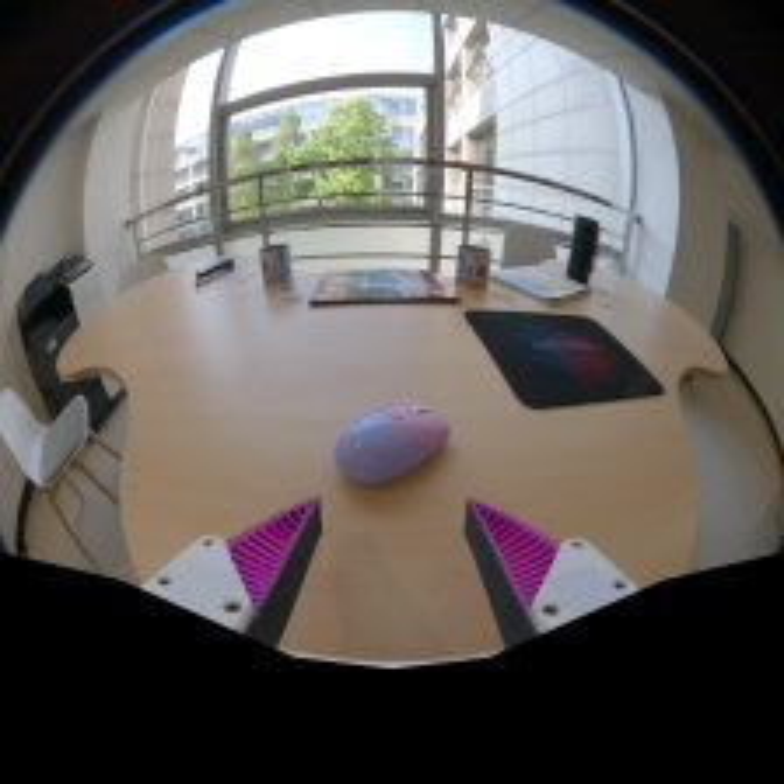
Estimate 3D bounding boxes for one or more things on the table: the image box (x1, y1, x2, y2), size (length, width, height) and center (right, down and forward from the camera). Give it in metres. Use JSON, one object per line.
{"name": "purple computer mouse", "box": [336, 399, 452, 483], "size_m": [0.088, 0.051, 0.038], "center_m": [0.000, 0.043, 0.244]}

